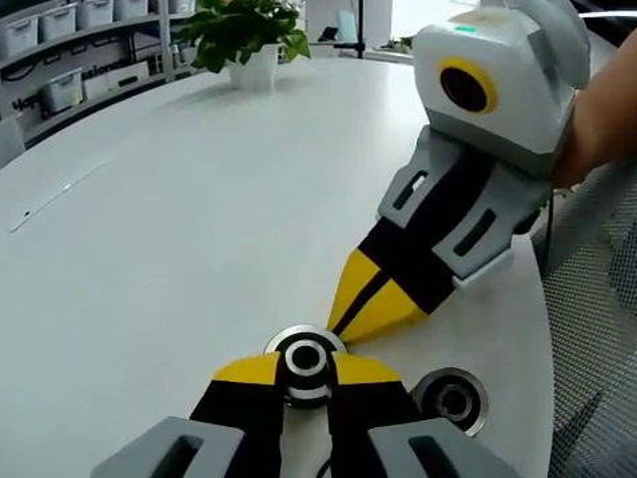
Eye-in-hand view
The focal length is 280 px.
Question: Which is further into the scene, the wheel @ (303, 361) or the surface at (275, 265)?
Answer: surface at (275, 265)

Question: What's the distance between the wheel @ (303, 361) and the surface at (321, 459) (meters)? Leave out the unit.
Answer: 0.052

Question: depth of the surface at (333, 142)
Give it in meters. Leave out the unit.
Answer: 0.372

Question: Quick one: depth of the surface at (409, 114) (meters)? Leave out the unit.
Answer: 0.511

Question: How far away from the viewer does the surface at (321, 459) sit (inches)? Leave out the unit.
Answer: 4.0

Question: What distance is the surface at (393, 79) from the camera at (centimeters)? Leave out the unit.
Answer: 87.7

